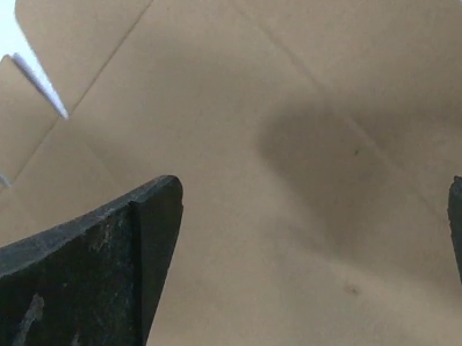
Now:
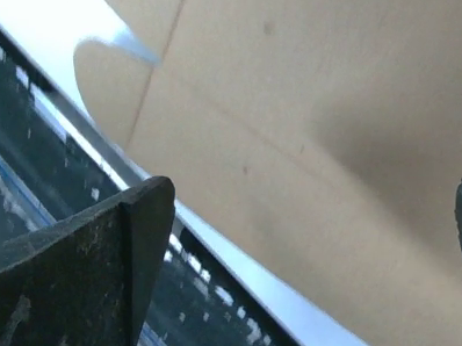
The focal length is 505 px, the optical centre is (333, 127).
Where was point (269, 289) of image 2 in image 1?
out of view
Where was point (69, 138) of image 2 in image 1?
out of view
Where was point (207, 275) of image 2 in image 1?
out of view
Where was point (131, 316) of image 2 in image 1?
on the gripper
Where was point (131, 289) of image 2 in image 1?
on the gripper
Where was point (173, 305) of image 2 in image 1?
out of view
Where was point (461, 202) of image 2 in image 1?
on the gripper
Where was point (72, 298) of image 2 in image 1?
on the gripper
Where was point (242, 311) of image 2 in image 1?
out of view
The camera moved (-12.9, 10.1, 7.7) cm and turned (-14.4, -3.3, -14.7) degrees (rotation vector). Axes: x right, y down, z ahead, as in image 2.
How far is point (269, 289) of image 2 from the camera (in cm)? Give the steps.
In image 1: out of view, so can't triangulate
Depth ≈ 22.9 cm
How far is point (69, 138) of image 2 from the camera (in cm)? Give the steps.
In image 1: out of view, so can't triangulate
Depth ≈ 26.2 cm
